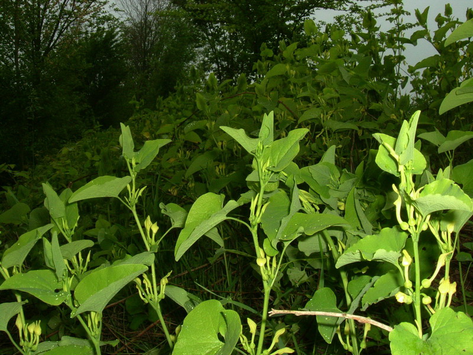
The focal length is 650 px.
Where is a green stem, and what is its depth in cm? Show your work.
Location: (417, 286)
Edge pixels: (415, 236), (420, 337)
Size in pixels = √((420 - 415)² + (337 - 236)²) = 101 px
Real size ≈ 12.2 cm
Distance = focal length · real size / size in pixels = 650 · 12.2 / 101 = 78.5 cm
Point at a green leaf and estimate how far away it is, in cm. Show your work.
Location: (376, 248)
Edge pixels: (337, 260), (407, 238)
Size in pixels = √((407 - 337)² + (260 - 238)²) = 73 px
Real size ≈ 9.7 cm
Distance = focal length · real size / size in pixels = 650 · 9.7 / 73 = 86.4 cm
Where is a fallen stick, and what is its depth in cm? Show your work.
Location: (331, 315)
Edge pixels: (269, 311), (392, 328)
Size in pixels = √((392 - 269)² + (328 - 311)²) = 124 px
Real size ≈ 14.6 cm
Distance = focal length · real size / size in pixels = 650 · 14.6 / 124 = 76.5 cm
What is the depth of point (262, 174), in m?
0.98
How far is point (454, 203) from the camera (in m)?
0.76
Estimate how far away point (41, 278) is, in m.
1.08
